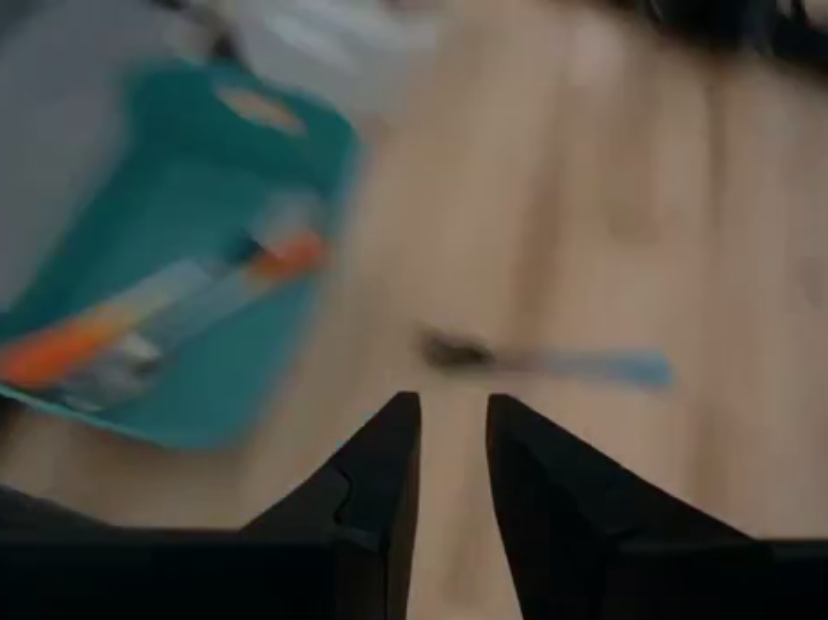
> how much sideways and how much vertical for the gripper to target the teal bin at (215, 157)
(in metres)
Roughly 0.136m to the left and 0.031m up.
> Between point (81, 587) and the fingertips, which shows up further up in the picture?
In the picture, the fingertips appear further up.
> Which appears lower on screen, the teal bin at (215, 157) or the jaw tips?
The jaw tips are lower in the photo.
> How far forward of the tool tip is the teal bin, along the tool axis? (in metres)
About 0.283m along the axis.
